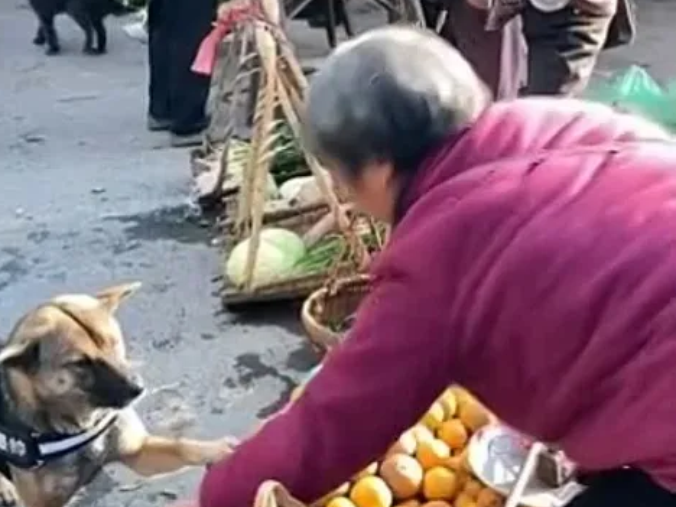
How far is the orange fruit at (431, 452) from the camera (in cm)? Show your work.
Edge pixels: (416, 453), (450, 453)
Actual span ≈ 7.5 cm
Span in pixels = 450 - 416 = 34 px
Focal length ≈ 1480 px
Distance = focal length * actual span / span in pixels = 1480 * 7.5 / 34 = 326.5 cm
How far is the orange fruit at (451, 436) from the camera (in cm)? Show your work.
Edge pixels: (442, 423), (466, 445)
Actual span ≈ 7.3 cm
Span in pixels = sqrt((466 - 442)^2 + (445 - 423)^2) = 33 px
Distance = focal length * actual span / span in pixels = 1480 * 7.3 / 33 = 327.4 cm
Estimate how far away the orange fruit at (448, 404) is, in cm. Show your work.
Edge pixels: (445, 391), (453, 417)
Actual span ≈ 6.4 cm
Span in pixels = sqrt((453 - 445)^2 + (417 - 391)^2) = 27 px
Distance = focal length * actual span / span in pixels = 1480 * 6.4 / 27 = 350.8 cm
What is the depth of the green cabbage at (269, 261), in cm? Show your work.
Edge pixels: (227, 280), (302, 239)
Actual span ≈ 29.7 cm
Span in pixels = sqrt((302 - 227)^2 + (280 - 239)^2) = 85 px
Distance = focal length * actual span / span in pixels = 1480 * 29.7 / 85 = 517.1 cm
